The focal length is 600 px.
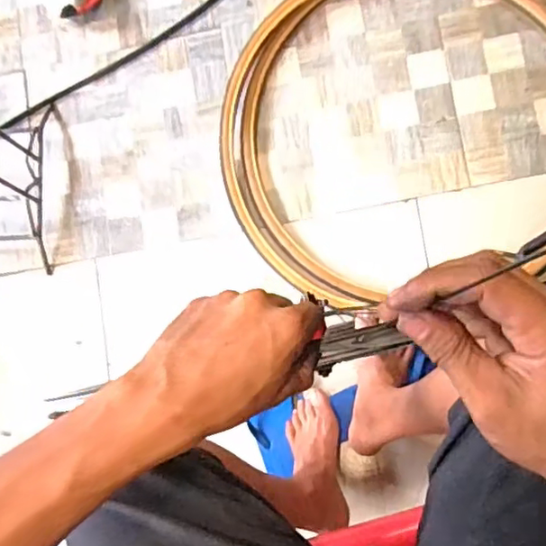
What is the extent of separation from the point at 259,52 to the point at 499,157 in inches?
18.77

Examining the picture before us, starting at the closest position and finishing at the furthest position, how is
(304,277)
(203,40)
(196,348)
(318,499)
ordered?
(196,348) < (318,499) < (304,277) < (203,40)

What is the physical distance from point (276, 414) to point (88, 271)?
1.455ft

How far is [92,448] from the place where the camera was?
1.040 ft

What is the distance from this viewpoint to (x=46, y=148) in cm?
119.1

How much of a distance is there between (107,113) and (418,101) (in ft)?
1.912

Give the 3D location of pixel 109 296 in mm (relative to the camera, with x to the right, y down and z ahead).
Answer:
(-298, 49, 1135)

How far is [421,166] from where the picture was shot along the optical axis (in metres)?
1.082

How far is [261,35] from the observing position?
1.179 m

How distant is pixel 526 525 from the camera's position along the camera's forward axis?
1.468ft

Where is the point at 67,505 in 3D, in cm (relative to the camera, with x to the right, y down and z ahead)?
(-10.8, 12.3, 30.9)

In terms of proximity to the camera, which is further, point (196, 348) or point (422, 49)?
point (422, 49)

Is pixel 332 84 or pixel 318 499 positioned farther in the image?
pixel 332 84

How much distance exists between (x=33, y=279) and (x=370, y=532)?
838 mm

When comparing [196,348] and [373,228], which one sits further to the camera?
[373,228]

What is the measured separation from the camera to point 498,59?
1102 mm

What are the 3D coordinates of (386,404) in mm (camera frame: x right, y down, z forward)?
(166, 193, 847)

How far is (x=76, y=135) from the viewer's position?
121.8 centimetres

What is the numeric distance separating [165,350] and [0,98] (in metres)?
1.069

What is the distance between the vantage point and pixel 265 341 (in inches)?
13.66

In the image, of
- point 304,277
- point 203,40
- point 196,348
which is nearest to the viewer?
point 196,348

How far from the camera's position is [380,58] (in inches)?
45.10

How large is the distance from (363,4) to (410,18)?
0.299ft
